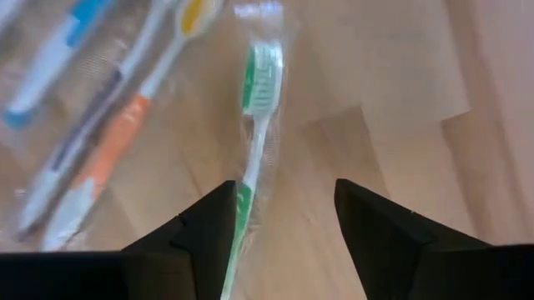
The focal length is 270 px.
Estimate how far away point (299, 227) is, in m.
0.145
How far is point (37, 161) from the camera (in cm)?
14.6
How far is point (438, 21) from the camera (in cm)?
11.2
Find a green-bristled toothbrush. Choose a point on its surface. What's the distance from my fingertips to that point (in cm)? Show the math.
Where the fingertips would meet: at (291, 194), depth ≈ 10.9 cm
Green-bristled toothbrush: at (264, 74), depth ≈ 11.8 cm
Ahead = object depth - fingertip depth = 11.8 - 10.9 = 0.9 cm
Right of the fingertips ≈ -1.1 cm
Down from the fingertips ≈ -5.0 cm
Straight-line distance = sqrt(ahead^2 + right^2 + down^2) = sqrt(0.9^2 + (-1.1)^2 + (-5.0)^2) = 5.2 cm
